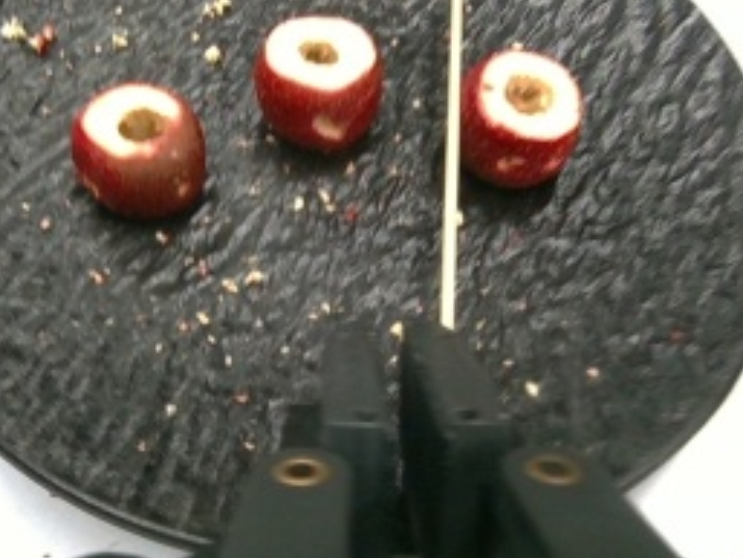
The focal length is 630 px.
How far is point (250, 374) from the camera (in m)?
0.129
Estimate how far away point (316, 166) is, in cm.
15.7
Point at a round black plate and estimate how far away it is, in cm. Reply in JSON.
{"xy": [105, 345], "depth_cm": 12.7}
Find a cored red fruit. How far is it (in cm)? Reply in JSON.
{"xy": [134, 134], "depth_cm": 13.8}
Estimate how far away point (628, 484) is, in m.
0.113
